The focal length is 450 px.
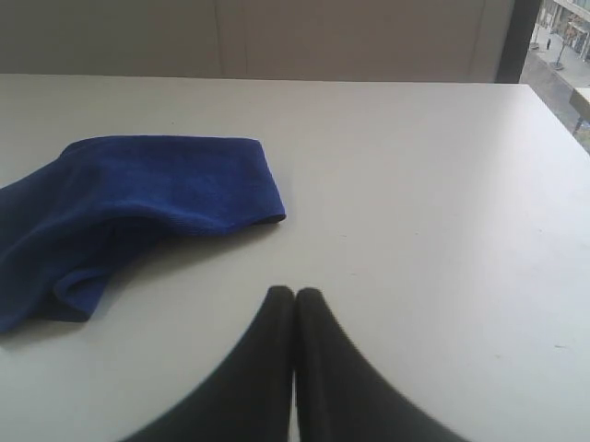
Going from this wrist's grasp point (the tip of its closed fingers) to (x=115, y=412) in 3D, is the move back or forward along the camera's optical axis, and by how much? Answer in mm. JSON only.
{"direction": "forward", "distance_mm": 144}

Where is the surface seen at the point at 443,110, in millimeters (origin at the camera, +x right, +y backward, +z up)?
(196, -596, 120)

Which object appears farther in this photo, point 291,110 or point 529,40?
point 529,40

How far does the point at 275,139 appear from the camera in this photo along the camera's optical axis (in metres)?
0.538

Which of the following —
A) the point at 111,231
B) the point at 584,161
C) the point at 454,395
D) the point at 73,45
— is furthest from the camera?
the point at 73,45

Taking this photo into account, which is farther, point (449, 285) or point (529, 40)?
point (529, 40)

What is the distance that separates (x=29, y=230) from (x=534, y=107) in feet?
1.948

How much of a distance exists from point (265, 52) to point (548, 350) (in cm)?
77.1

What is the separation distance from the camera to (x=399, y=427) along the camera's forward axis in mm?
62

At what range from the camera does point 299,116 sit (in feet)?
1.931

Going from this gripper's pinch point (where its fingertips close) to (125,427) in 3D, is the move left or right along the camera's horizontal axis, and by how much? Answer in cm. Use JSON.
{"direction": "left", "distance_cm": 9.3}

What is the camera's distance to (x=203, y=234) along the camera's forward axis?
0.375 m

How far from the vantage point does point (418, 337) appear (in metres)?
0.304

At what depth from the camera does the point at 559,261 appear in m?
0.363

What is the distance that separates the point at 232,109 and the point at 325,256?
0.314 m

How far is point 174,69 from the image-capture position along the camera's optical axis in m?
0.914

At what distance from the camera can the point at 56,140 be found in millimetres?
542

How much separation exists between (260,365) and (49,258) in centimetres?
31.5

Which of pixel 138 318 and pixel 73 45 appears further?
pixel 73 45

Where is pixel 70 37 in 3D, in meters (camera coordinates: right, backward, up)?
(-0.417, -0.858, 0.310)

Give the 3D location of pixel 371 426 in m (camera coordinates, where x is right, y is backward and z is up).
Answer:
(0.010, -0.062, -0.030)

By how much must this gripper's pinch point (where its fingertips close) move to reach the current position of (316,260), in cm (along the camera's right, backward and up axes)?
(1.9, -24.6, -1.4)

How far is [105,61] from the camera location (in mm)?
889

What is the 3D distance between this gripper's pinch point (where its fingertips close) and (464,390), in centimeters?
20.0

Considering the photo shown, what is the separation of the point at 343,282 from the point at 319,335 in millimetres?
260

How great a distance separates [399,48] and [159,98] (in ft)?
1.806

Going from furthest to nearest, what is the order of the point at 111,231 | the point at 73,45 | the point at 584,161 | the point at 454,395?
the point at 73,45 > the point at 584,161 > the point at 111,231 > the point at 454,395
